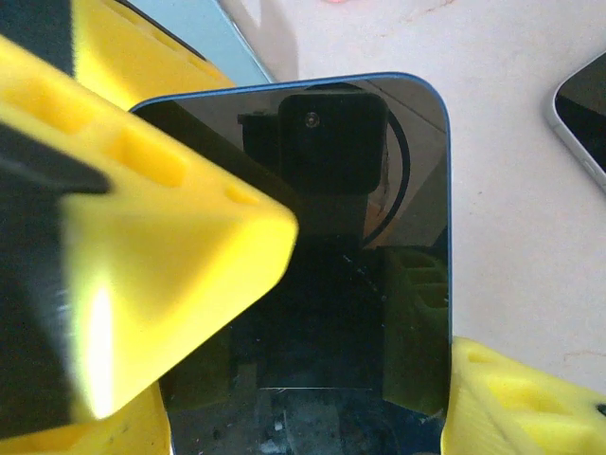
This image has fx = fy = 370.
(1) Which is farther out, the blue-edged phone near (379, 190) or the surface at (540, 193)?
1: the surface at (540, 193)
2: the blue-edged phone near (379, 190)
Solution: 1: the surface at (540, 193)
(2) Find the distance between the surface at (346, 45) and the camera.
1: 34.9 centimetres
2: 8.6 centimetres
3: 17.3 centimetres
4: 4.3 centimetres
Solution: 3: 17.3 centimetres
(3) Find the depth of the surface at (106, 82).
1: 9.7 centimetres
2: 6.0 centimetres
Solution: 1: 9.7 centimetres
